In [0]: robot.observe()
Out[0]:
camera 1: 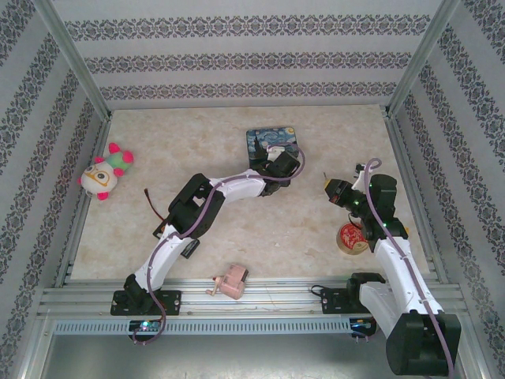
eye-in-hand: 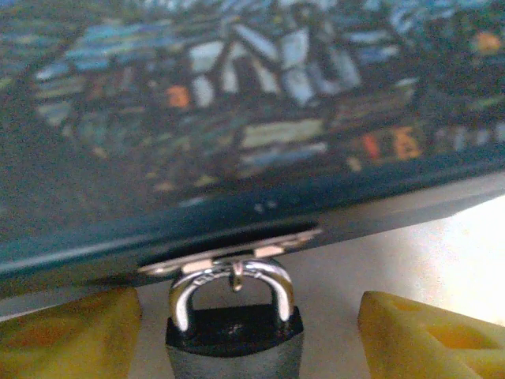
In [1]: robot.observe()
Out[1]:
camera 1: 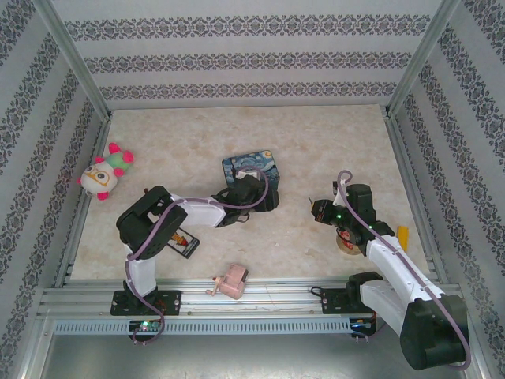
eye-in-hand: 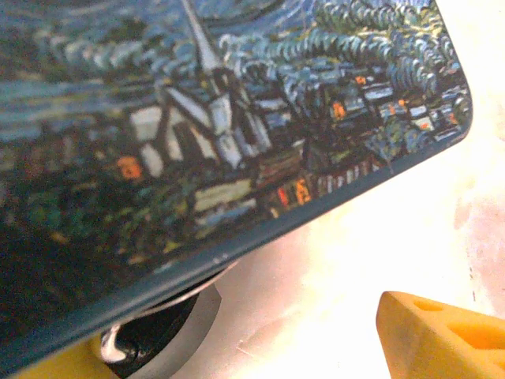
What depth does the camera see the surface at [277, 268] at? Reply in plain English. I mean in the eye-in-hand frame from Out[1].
Somewhere near 12.8 cm.

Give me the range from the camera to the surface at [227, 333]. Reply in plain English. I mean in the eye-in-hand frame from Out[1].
Its depth is about 11.3 cm.

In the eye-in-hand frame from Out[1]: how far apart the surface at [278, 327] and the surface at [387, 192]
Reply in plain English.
approx 9.8 cm

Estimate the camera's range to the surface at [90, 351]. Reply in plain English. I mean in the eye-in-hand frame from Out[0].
Somewhere near 6.7 cm.

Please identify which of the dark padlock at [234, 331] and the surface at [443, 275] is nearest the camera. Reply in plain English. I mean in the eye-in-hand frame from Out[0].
The dark padlock at [234, 331], it seems.

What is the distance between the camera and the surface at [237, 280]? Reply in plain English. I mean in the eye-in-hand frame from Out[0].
It's roughly 6.9 cm from the lens.

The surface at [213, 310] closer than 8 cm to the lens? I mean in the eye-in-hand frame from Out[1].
no

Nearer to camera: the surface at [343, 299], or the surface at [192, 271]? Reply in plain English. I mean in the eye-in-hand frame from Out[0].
Should be the surface at [192, 271].

